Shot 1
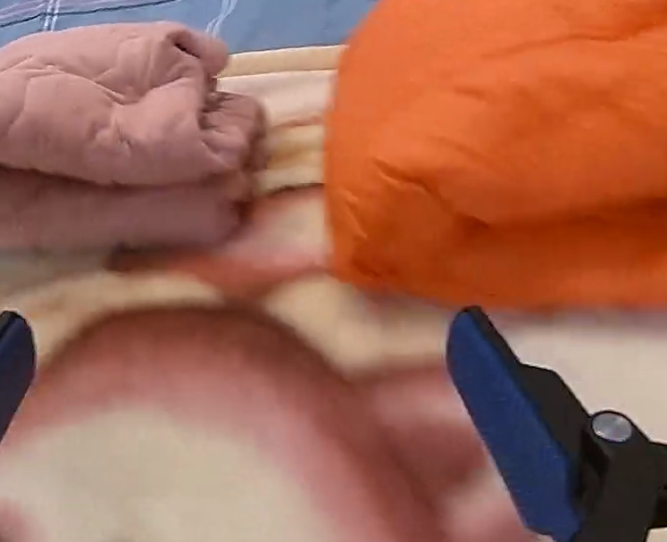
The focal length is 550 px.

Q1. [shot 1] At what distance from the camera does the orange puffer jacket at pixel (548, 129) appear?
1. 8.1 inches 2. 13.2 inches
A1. 1.

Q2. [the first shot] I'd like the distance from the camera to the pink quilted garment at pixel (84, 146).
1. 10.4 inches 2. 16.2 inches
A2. 1.

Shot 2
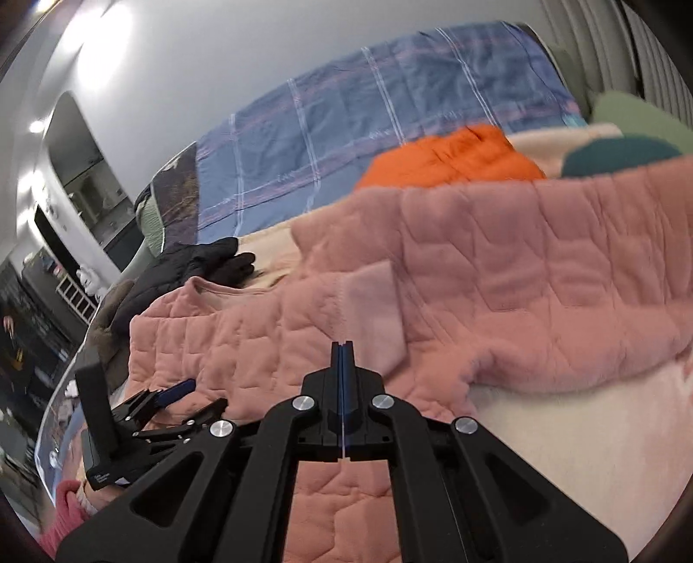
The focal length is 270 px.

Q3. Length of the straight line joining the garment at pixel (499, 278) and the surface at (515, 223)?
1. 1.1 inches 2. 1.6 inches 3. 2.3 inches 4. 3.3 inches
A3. 2.

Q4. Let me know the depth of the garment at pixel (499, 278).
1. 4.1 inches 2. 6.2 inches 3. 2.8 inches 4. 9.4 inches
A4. 2.

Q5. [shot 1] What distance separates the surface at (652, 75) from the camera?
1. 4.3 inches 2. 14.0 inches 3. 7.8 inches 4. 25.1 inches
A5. 3.

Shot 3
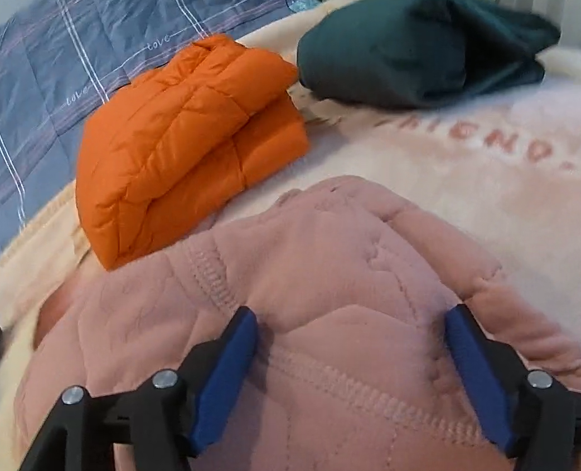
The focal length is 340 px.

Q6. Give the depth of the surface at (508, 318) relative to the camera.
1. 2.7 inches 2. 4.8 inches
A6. 2.

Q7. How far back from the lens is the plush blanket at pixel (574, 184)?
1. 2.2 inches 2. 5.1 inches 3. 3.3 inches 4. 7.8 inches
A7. 4.

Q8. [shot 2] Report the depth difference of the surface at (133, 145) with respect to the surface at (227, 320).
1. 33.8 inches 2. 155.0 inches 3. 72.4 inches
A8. 1.

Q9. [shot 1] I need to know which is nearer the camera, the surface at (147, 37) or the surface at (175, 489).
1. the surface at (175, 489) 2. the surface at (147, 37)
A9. 1.

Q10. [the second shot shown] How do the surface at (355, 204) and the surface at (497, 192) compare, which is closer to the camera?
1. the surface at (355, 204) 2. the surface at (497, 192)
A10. 2.

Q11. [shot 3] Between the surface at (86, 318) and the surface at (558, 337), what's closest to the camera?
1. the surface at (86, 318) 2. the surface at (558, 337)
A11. 2.

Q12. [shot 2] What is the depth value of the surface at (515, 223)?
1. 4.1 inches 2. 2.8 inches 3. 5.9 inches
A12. 3.

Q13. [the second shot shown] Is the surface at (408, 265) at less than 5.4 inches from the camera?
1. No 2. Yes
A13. 1.

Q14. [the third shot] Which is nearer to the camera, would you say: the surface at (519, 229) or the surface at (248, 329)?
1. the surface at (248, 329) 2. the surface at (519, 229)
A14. 1.

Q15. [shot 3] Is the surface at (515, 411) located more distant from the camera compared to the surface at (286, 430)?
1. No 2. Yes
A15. 1.

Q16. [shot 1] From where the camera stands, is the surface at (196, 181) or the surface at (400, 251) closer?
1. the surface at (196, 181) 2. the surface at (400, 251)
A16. 2.

